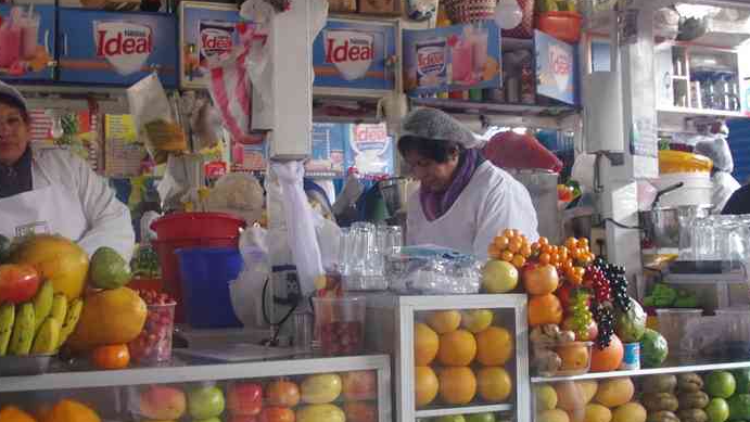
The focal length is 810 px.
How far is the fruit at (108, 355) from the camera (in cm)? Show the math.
Opposite edges: (91, 356), (130, 356)
Real size ~ 8.3 cm
Apparent size = 130 - 91 = 39 px
Distance = focal length * real size / apparent size = 810 * 8.3 / 39 = 172.4 cm
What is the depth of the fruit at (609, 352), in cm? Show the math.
Opposite edges: (612, 336), (612, 371)
Real size ~ 8.8 cm
Apparent size = 371 - 336 = 35 px
Distance = focal length * real size / apparent size = 810 * 8.8 / 35 = 203.7 cm
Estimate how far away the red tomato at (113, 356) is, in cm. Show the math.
Opposite edges: (91, 358), (131, 355)
Real size ~ 8.3 cm
Apparent size = sqrt((131 - 91)**2 + (358 - 355)**2) = 40 px
Distance = focal length * real size / apparent size = 810 * 8.3 / 40 = 168.1 cm
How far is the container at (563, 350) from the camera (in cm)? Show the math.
Opposite edges: (531, 350), (590, 350)
Real size ~ 14.8 cm
Apparent size = 590 - 531 = 59 px
Distance = focal length * real size / apparent size = 810 * 14.8 / 59 = 203.2 cm
